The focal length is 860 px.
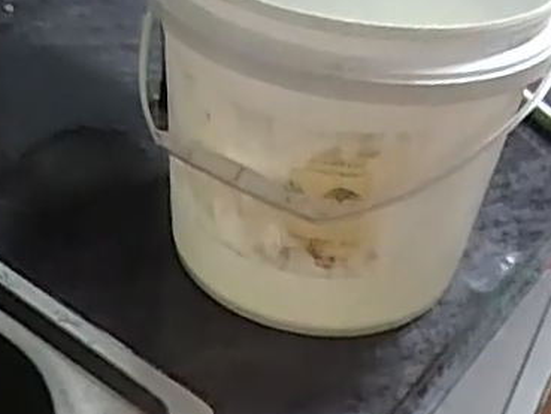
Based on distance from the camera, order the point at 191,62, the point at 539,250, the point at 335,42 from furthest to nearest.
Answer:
the point at 539,250 → the point at 191,62 → the point at 335,42

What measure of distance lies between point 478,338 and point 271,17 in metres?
0.239

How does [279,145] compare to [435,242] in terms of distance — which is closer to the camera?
[279,145]

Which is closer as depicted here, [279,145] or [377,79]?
[377,79]

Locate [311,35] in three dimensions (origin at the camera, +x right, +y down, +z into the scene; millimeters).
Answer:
(16, -75, 375)

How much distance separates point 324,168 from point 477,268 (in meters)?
0.191

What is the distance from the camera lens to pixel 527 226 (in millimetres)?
606

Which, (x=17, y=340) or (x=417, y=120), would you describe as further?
(x=17, y=340)

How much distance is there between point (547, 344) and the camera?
4.091 feet

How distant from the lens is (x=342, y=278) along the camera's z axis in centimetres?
47.1

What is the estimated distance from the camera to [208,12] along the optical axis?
1.316ft

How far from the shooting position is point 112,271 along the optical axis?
58.1 centimetres

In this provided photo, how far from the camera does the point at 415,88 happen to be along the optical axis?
38.2cm

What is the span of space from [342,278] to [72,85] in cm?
39.8

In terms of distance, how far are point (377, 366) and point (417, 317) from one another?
0.044 metres

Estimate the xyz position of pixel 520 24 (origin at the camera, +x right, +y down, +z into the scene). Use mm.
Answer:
(113, -84, 397)

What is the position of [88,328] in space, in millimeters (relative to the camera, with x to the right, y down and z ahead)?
(-107, 69, 489)

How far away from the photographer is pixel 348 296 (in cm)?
48.2

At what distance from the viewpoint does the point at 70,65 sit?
0.755m

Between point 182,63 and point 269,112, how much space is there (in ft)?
0.178

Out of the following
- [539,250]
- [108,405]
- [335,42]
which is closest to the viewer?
[335,42]

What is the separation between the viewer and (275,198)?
17.02 inches

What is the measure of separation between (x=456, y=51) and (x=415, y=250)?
0.128m
